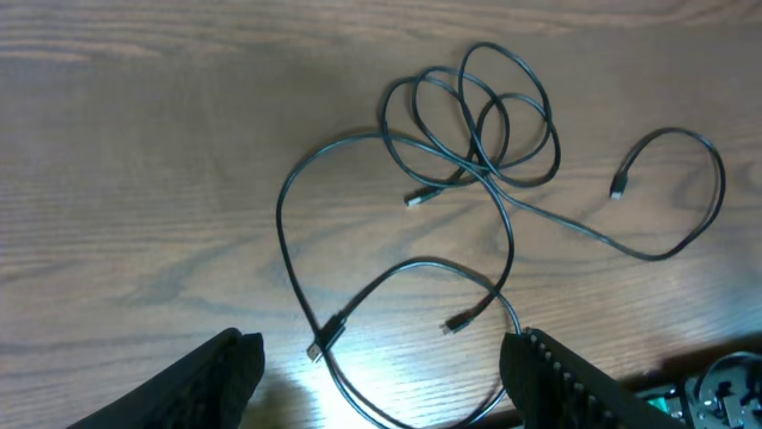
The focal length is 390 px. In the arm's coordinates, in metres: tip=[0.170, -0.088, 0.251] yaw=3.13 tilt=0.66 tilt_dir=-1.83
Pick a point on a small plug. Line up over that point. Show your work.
Small plug: at (331, 331)
Spot straight below the gripper: (328, 303)
Error right in the image: about 0.003 m
Error up in the image: about -0.025 m
Image right, in the arm's axes = (cos(yaw), sin(yaw)) = (cos(3.13), sin(3.13)) = (-1.000, 0.012)
Image up, in the arm's axes = (-sin(yaw), cos(yaw)) = (-0.012, -1.000)
Move = error right * image right + error up * image up = 0.003 * (-1.000, 0.012) + (-0.025) * (-0.012, -1.000) = (-0.003, 0.025) m
Goal = tip + move = (0.170, -0.088) + (-0.003, 0.025) = (0.167, -0.063) m
Length of the move = sqrt((-0.003)^2 + 0.025^2) = 0.025 m
Lined up to begin with (within 0.02 m)? 0.025 >= 0.02, so no
